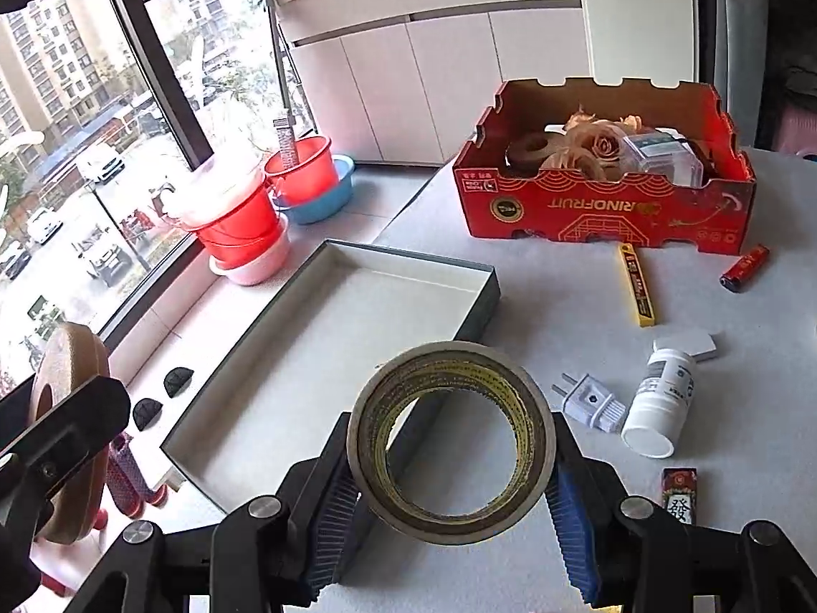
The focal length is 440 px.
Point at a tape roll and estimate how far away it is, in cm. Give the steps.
Pixel: (453, 364)
Edges: (359, 489), (543, 397)
Size in pixels = sqrt((543 - 359)^2 + (489 - 397)^2) = 206 px
Real size: about 4.7 cm
Distance = focal length * real size / size in pixels = 440 * 4.7 / 206 = 10.0 cm
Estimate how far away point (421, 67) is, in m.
1.266
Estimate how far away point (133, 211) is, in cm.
127.0
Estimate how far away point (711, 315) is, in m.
0.337
